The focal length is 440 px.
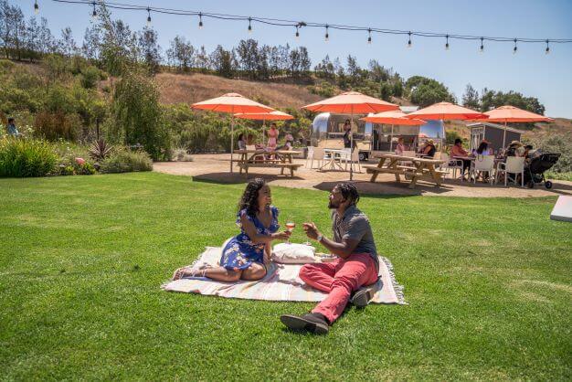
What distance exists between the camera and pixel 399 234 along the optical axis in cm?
644

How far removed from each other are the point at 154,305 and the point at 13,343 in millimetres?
1007

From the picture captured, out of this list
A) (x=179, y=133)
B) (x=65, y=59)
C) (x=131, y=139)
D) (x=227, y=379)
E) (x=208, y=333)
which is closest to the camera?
(x=227, y=379)

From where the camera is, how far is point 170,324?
332 cm

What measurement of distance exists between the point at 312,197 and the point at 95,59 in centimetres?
4356

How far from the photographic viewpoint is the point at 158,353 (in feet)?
9.61

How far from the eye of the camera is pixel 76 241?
18.3 feet

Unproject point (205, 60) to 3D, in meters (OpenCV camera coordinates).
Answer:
(-10.95, -17.63, 60.22)

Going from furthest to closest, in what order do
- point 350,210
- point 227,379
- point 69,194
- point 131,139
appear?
point 131,139
point 69,194
point 350,210
point 227,379

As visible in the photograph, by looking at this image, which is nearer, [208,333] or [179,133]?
[208,333]

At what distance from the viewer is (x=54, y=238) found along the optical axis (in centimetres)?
566

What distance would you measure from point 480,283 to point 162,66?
58257 millimetres

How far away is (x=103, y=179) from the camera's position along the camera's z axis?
1148 cm

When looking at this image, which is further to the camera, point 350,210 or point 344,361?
point 350,210

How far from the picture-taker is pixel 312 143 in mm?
24297

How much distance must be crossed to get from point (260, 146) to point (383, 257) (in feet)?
39.2

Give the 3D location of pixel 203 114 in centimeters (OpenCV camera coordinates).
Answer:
(-603, -557, 3244)

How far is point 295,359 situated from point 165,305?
4.29ft

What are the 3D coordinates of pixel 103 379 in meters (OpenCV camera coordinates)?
(-1.07, 1.11, 2.61)

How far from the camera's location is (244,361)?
2855 mm

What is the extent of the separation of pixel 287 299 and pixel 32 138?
536 inches

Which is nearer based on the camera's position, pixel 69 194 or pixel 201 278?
pixel 201 278

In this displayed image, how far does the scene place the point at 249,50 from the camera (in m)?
62.4
